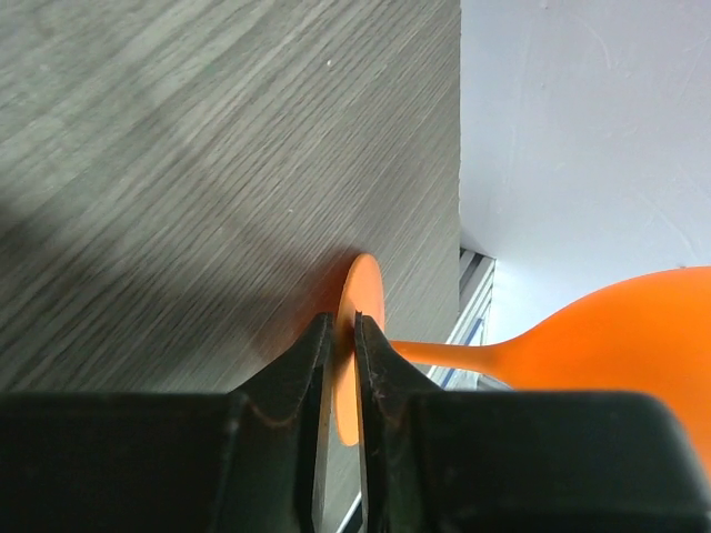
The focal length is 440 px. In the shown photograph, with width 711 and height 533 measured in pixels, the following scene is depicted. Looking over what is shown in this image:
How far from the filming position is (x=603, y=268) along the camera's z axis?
33.9 centimetres

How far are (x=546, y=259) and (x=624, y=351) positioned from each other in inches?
9.61

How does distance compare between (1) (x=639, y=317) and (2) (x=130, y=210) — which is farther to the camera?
(1) (x=639, y=317)

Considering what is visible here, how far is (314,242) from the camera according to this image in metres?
0.149

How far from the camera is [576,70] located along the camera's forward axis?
23.1 centimetres

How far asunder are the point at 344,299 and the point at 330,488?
152mm

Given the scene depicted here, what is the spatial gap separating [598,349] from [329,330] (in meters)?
0.090

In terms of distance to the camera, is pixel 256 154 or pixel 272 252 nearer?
pixel 256 154

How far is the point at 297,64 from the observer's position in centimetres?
11.2

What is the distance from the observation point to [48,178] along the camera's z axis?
0.074m

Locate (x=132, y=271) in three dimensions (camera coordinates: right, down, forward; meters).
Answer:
(-0.047, 0.000, 0.094)

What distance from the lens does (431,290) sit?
0.281 m

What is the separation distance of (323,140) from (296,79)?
0.075ft

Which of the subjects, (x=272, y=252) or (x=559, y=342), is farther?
(x=559, y=342)

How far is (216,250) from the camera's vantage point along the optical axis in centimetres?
11.2

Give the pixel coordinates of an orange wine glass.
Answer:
[607,335]

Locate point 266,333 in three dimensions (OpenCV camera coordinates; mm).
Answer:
(-28, 21, 144)

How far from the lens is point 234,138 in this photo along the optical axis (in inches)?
4.09
